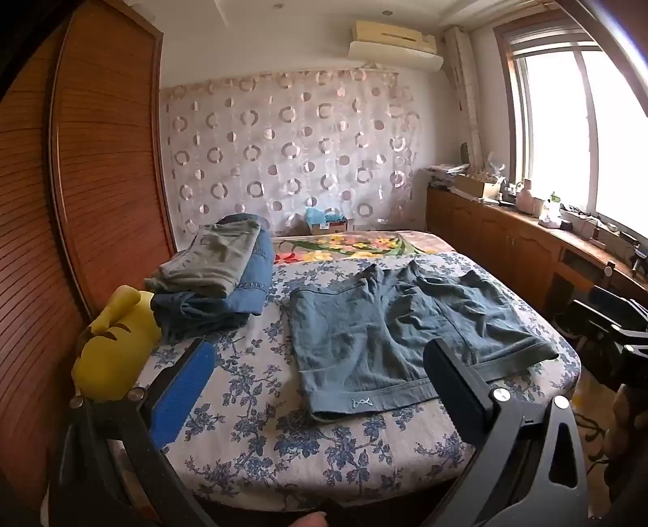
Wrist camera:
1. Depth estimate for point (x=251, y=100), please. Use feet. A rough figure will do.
The depth is 6 feet.
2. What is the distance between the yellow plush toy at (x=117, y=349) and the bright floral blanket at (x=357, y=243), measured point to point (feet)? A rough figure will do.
4 feet or so.
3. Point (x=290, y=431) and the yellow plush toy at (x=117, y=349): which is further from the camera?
The yellow plush toy at (x=117, y=349) sits farther back.
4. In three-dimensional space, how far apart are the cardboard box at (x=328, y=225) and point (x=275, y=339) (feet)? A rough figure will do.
It comes to 6 feet.
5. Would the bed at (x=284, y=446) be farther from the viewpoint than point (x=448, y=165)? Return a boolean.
false
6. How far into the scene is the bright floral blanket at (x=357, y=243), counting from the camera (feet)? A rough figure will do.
About 5 feet from the camera.
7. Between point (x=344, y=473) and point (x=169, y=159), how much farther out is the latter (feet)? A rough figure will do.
5 feet, approximately.
